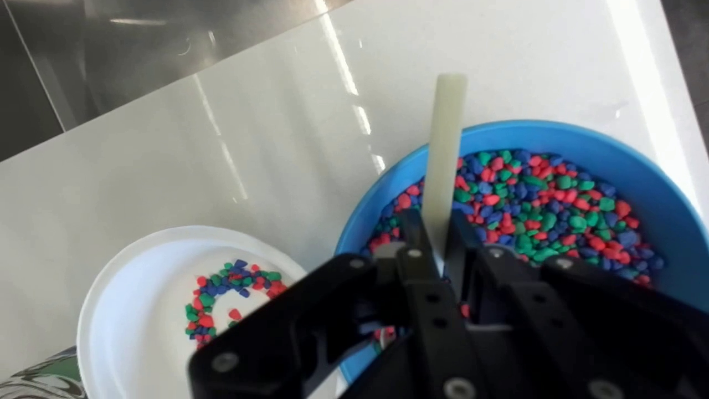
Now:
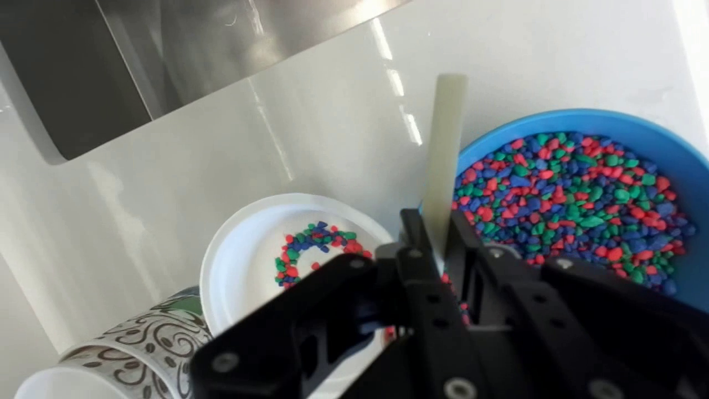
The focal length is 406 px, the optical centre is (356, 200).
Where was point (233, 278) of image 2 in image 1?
[126, 332]
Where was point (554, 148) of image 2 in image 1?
[498, 168]
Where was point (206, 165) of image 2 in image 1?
[103, 194]
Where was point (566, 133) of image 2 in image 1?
[511, 151]
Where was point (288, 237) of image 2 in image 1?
[200, 279]
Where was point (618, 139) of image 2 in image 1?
[570, 158]
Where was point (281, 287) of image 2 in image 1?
[193, 340]
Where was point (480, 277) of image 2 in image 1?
on the gripper
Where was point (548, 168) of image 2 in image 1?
[493, 193]
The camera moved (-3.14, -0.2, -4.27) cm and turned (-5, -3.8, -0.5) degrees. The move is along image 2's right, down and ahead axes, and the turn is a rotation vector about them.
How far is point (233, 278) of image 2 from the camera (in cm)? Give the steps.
Match in image 1: (126, 332)
Lens distortion: small
With the camera's turn undone = (126, 332) rotated by (5, 3.8, 0.5) degrees = (164, 288)
Shift in x = 164 - 233 = -69 px
Pixels from centre = 164 - 356 = -192 px
Depth = (focal length × move right - pixels from centre × move ahead) / shift = (406 × (-3.14) - (-192) × (-4.27)) / (-69) = (-1274.84 - 819.84) / (-69) = -2094.68 / (-69) = 30.4 cm
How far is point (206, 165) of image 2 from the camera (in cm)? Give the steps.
Match in image 1: (103, 194)
Lens distortion: small
With the camera's turn undone = (103, 194) rotated by (5, 3.8, 0.5) degrees = (138, 157)
Shift in x = 138 - 206 = -68 px
Pixels from centre = 138 - 356 = -218 px
Depth = (focal length × move right - pixels from centre × move ahead) / shift = (406 × (-3.14) - (-218) × (-4.27)) / (-68) = (-1274.84 - 930.86) / (-68) = -2205.7 / (-68) = 32.4 cm
